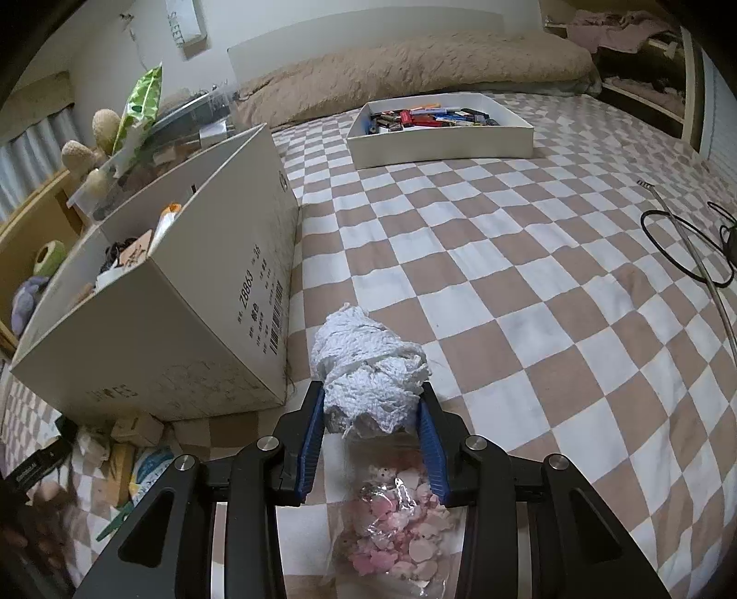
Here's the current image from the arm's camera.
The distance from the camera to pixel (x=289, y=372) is 17.3 cm.
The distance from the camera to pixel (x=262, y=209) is 19.2 cm.
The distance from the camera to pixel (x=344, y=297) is 20.3 cm.
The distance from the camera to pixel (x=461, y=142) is 31.7 cm.
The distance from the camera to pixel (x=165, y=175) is 24.9 cm.
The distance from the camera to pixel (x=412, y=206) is 27.1 cm.
